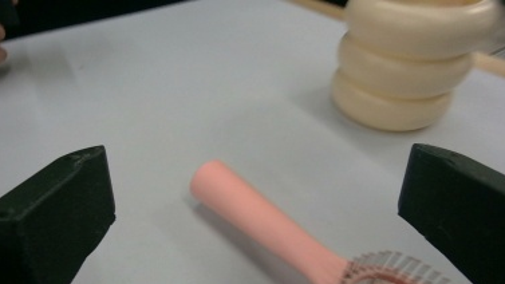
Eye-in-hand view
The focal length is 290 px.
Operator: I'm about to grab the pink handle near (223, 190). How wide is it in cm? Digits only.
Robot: 2
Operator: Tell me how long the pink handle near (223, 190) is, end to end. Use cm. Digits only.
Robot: 10
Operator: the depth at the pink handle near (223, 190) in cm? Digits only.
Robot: 18
